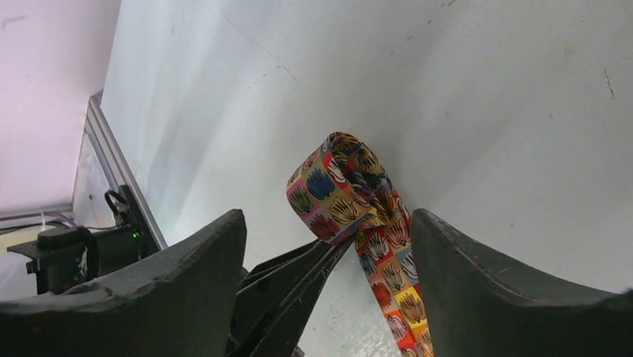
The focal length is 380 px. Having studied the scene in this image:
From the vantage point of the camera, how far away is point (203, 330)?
101 millimetres

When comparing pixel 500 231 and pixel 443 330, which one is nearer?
pixel 443 330

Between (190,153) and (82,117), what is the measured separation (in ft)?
1.324

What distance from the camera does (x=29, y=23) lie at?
21.95 inches

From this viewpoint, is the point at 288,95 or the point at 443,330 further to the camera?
the point at 288,95

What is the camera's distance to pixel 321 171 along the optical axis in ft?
0.772

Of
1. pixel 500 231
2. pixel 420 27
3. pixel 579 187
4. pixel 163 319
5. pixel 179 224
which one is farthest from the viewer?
pixel 179 224

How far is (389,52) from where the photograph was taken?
0.250 metres

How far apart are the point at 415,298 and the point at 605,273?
10.3cm

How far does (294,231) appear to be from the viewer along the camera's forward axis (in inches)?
13.09

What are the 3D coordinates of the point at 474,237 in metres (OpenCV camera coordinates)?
(0.092, 0.034, 0.221)

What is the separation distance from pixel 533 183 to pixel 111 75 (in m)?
0.633

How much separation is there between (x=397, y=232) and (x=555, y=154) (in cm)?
10.1

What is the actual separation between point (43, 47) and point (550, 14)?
688 millimetres

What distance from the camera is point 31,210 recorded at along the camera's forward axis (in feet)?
2.638

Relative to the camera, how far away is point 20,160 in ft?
2.336

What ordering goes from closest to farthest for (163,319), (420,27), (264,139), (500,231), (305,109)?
1. (163,319)
2. (500,231)
3. (420,27)
4. (305,109)
5. (264,139)

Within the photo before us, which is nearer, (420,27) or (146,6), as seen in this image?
(420,27)

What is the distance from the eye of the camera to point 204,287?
0.335 ft

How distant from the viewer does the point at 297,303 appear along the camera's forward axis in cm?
23.0

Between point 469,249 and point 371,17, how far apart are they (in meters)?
0.207

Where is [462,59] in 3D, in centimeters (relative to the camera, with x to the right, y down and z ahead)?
(8.5, -6.9, 21.6)

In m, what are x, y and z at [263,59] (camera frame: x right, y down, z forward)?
(-0.048, -0.108, 0.343)
